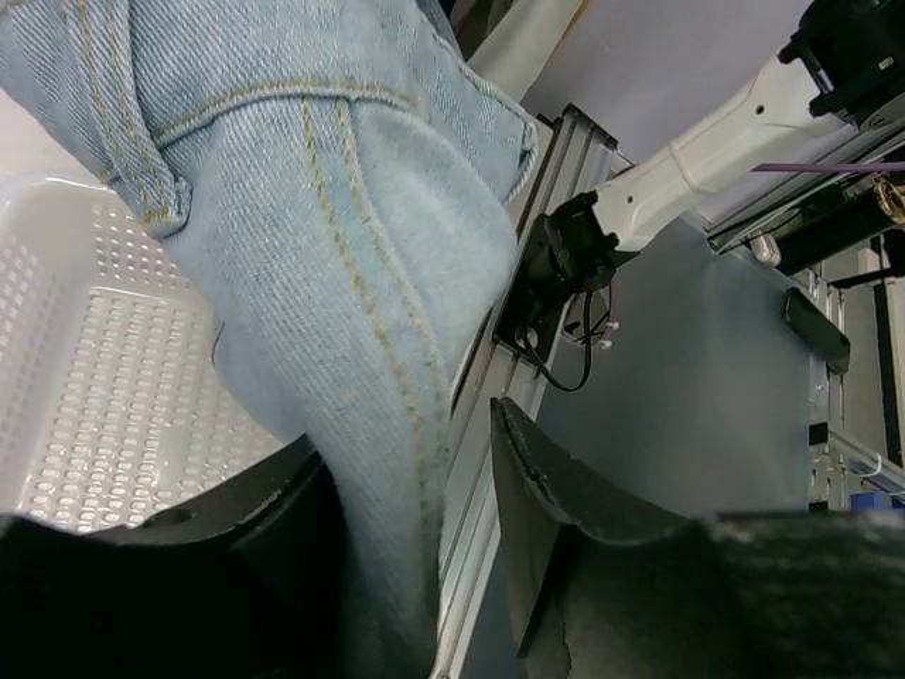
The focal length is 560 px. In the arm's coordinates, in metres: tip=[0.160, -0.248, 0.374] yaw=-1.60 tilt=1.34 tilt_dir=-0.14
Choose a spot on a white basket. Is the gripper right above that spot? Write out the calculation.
White basket: at (85, 368)
Spot straight below the gripper: (262, 535)
Error right in the image ≈ -0.154 m
Error up in the image ≈ 0.116 m
Image right, in the arm's axes = (cos(yaw), sin(yaw)) = (cos(-1.60), sin(-1.60)) = (-0.029, -1.000)
Image up, in the arm's axes = (-sin(yaw), cos(yaw)) = (1.000, -0.029)
Move = error right · image right + error up · image up = -0.154 · (-0.029, -1.000) + 0.116 · (1.000, -0.029) = (0.120, 0.151) m
Target = tip + move = (0.160, -0.248) + (0.120, 0.151) = (0.280, -0.097) m
Distance to move = √(0.120² + 0.151²) = 0.193 m
Lined up (within 0.02 m)? 0.193 ≥ 0.02, so no
